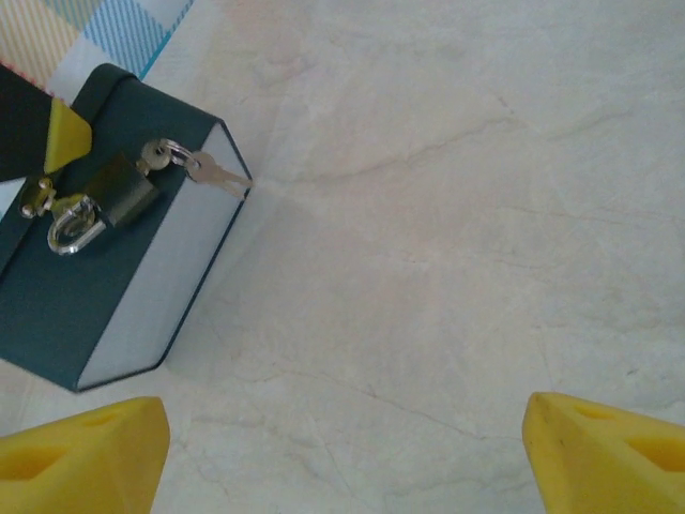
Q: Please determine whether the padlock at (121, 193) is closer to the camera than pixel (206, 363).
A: Yes
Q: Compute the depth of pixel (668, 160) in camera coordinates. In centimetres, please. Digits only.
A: 19.9
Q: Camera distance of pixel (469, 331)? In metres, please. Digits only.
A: 0.217
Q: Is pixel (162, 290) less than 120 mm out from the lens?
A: No
